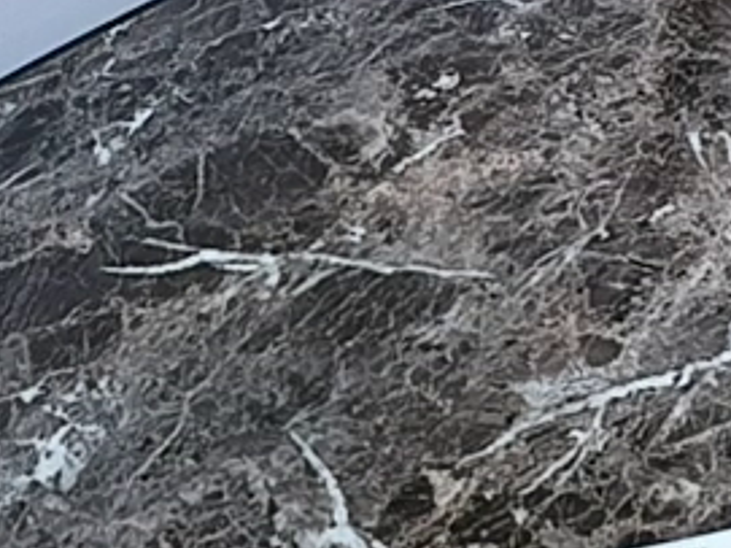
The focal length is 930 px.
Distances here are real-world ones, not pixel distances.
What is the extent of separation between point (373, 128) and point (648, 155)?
0.436 feet

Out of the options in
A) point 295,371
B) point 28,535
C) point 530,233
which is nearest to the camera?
point 28,535

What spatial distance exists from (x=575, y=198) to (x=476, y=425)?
0.404 ft

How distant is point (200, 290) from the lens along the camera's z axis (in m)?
0.393

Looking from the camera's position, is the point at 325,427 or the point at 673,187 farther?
the point at 673,187

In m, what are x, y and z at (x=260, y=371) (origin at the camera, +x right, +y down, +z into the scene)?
(-0.042, 0.039, 0.366)

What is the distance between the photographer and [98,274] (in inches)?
15.88

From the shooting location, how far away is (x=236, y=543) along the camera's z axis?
1.054ft

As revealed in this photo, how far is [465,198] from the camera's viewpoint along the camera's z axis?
0.414 metres

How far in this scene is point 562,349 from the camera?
14.21 inches

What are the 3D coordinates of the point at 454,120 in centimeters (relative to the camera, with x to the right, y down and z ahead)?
(4.4, -7.5, 44.6)

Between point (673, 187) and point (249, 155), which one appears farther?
point (249, 155)

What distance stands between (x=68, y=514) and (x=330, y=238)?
162 mm

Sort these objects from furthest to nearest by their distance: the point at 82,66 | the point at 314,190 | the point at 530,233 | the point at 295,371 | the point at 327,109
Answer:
the point at 82,66
the point at 327,109
the point at 314,190
the point at 530,233
the point at 295,371

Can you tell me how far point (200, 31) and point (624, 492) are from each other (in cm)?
34.3

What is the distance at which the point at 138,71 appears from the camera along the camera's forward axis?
1.617 ft

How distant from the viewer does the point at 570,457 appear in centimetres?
33.1

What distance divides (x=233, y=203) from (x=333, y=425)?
12.6 centimetres

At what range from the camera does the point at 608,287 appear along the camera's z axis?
0.377 metres

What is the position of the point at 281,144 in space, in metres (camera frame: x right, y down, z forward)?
(-0.040, -0.063, 0.446)

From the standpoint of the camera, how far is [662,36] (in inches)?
18.75

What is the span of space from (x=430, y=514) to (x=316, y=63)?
0.258 metres

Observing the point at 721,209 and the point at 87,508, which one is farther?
the point at 721,209
